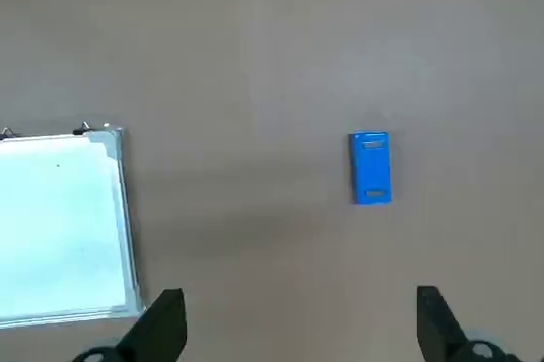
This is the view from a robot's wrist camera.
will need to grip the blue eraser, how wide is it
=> 5.5cm
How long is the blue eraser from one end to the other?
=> 10.8cm
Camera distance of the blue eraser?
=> 58.3cm
